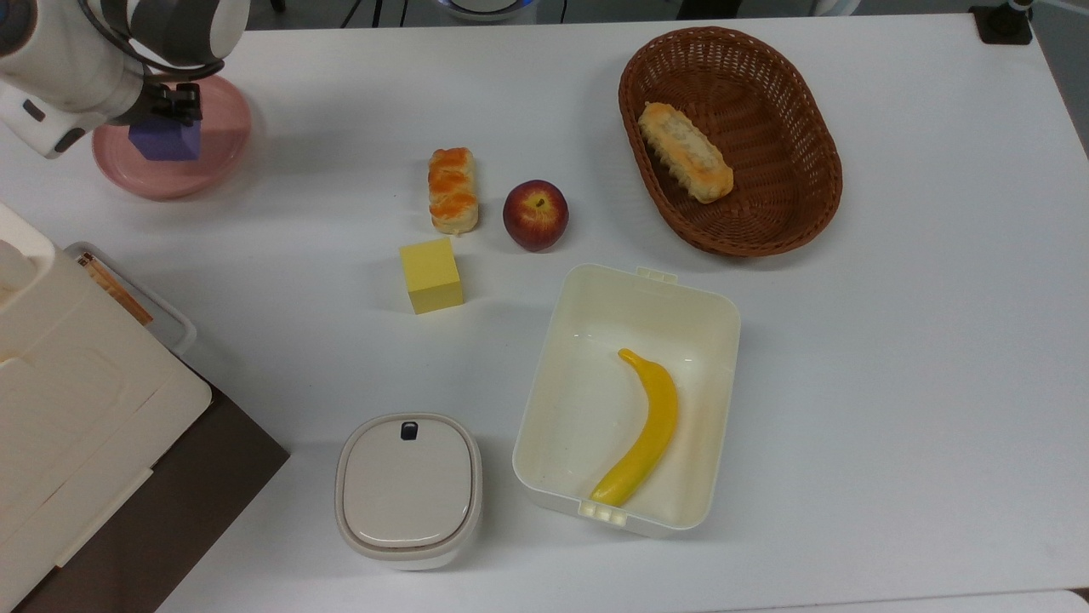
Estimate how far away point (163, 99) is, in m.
0.795
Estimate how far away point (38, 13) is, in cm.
55.1
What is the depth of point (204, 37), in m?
0.613
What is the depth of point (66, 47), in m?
0.587
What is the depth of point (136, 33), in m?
0.614
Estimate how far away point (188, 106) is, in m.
0.806
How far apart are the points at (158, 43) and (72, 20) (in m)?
0.060
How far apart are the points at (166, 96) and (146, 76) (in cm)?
4.8
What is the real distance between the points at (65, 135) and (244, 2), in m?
0.218
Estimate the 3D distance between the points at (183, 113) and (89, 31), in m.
0.240
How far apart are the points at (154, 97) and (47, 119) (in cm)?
10.9
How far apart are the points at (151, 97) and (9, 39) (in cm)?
21.3
